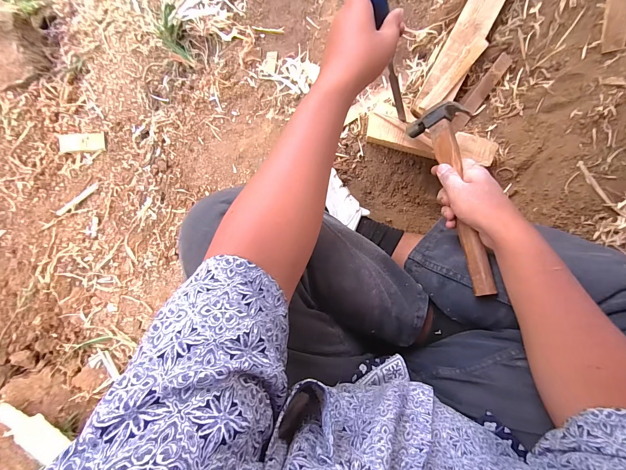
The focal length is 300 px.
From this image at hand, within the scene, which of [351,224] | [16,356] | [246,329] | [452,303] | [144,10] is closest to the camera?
[246,329]

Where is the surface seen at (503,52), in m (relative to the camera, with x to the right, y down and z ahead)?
(0.317, -0.304, 0.496)

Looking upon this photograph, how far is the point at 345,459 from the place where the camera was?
21.2cm

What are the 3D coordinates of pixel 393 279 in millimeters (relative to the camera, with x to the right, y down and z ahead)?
(112, 62, 413)

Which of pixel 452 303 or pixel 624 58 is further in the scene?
pixel 624 58

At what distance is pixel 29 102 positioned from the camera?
0.65 m

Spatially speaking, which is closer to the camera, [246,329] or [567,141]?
[246,329]

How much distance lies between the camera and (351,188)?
55.3cm

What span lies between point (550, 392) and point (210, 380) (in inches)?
13.58

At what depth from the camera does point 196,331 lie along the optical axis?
198 mm

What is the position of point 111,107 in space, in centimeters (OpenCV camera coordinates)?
(-44.2, -28.0, 65.1)

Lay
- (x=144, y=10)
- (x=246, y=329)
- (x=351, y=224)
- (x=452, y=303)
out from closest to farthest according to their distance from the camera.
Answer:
(x=246, y=329) < (x=452, y=303) < (x=351, y=224) < (x=144, y=10)

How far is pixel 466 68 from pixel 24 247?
0.90 m

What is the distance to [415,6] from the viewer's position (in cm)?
52.5

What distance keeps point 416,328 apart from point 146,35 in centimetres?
80.5

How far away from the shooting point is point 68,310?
1.806 ft

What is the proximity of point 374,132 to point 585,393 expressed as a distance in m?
0.43

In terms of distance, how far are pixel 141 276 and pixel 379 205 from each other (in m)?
0.46

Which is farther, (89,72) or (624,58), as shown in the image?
(89,72)

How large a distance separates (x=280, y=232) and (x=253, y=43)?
539mm

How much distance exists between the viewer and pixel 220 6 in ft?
2.07

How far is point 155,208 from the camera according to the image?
591mm

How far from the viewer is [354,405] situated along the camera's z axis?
0.29 metres
